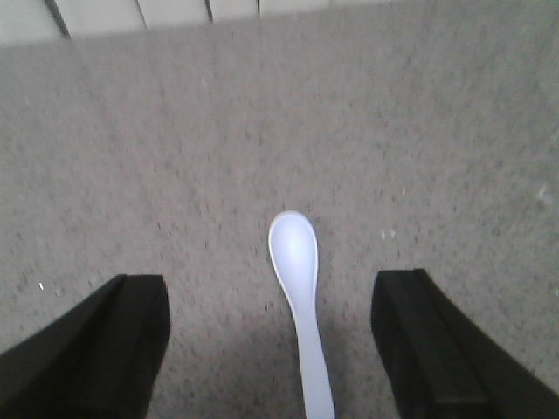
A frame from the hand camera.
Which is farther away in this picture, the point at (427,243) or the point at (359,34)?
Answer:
The point at (359,34)
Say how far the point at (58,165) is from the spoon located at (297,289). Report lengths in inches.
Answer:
10.3 in
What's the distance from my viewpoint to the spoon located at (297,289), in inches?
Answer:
12.2 in
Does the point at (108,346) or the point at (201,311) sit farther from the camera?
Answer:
The point at (201,311)
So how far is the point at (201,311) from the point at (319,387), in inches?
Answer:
3.9 in
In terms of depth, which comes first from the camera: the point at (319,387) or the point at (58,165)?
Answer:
The point at (319,387)
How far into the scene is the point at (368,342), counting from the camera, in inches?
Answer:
11.8 in
